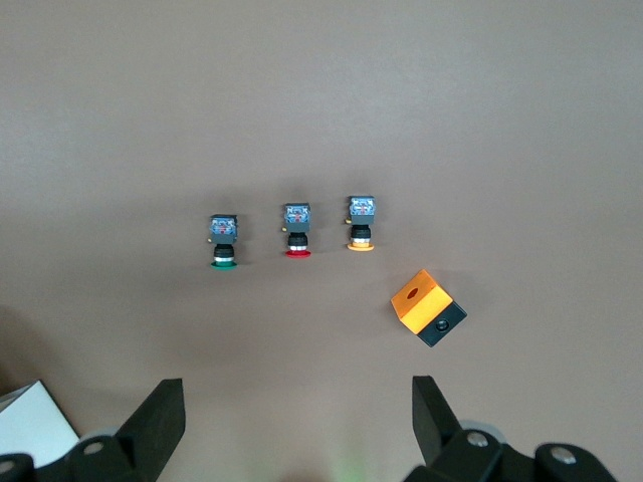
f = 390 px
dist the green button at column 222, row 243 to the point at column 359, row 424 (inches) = 15.5
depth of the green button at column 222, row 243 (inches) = 21.9
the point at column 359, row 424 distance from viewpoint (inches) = 26.4
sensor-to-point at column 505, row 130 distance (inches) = 21.6
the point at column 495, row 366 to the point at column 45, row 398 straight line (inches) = 29.2
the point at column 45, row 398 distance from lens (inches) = 24.7
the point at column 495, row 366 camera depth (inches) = 25.5
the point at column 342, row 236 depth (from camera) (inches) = 23.0
